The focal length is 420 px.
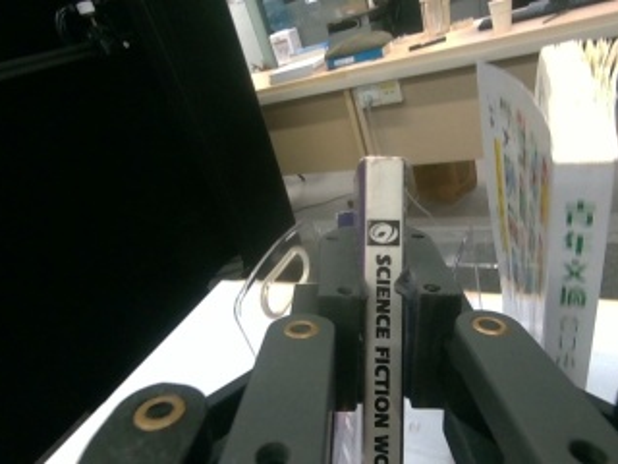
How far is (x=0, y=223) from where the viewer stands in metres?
1.119

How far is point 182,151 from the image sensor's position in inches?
62.25

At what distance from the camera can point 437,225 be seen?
183.7 centimetres

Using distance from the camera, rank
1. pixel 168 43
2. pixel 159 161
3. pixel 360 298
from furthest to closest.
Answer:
pixel 159 161 → pixel 168 43 → pixel 360 298

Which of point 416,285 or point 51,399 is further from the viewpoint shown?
point 51,399

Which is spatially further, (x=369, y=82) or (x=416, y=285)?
(x=369, y=82)

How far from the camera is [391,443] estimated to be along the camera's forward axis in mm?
86

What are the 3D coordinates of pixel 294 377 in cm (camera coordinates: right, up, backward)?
(-0.2, -2.1, -5.9)

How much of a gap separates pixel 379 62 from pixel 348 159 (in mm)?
432

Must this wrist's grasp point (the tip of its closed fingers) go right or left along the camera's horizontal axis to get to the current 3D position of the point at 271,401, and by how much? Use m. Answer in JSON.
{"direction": "left", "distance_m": 0.020}

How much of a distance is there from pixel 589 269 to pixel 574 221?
20 mm

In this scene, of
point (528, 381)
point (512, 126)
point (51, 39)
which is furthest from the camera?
point (51, 39)

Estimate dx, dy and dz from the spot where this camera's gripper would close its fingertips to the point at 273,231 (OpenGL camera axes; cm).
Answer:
(-15.2, 1.0, -154.6)

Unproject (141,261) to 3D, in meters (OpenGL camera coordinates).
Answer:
(-0.571, -0.103, -1.477)

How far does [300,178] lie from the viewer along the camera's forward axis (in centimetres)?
281.7

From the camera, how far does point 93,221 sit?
1323mm

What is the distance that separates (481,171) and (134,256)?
1.653m

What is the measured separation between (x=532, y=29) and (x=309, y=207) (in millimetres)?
1431

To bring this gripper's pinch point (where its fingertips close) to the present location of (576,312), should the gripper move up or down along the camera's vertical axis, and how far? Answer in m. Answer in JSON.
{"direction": "down", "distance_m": 0.023}

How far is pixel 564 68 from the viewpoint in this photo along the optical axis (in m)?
0.205

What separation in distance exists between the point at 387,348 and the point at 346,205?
2.216 m

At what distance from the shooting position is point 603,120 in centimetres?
13.9

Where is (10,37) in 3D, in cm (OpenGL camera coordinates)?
(-76.3, 49.8, -111.9)

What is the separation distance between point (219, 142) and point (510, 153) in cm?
135.8

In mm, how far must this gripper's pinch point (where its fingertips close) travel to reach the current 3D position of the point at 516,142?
166

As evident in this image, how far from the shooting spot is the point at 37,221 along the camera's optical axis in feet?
3.916

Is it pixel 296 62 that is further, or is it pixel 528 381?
pixel 296 62
